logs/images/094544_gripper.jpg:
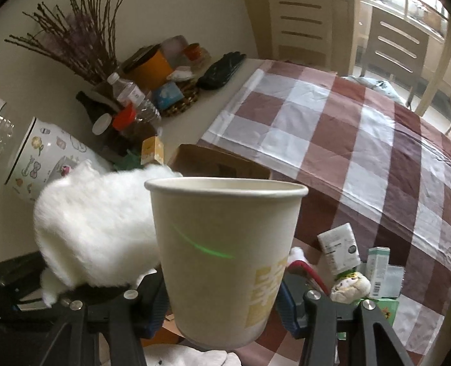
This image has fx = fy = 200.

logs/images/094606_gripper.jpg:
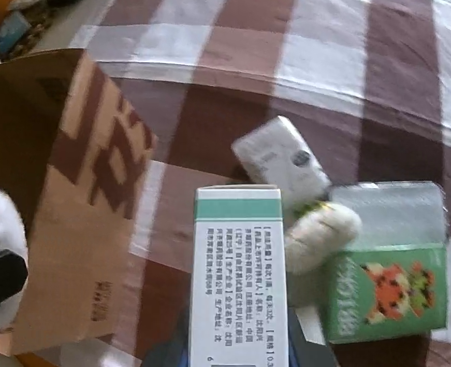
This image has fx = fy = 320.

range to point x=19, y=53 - 50.8 centimeters
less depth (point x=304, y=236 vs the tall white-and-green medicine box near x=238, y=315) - the tall white-and-green medicine box near x=238, y=315
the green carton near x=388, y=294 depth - 23.4 centimeters
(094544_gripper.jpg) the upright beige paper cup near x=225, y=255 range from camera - 6.1 centimeters
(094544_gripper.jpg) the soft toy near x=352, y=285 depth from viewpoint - 24.1 centimeters
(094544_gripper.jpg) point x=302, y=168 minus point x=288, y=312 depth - 32.7 centimeters
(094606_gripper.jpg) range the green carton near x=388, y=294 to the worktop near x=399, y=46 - 31.9 centimeters
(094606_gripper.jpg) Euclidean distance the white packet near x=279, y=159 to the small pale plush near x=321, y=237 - 8.3 centimeters
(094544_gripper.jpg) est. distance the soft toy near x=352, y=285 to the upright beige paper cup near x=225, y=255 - 31.0 centimeters
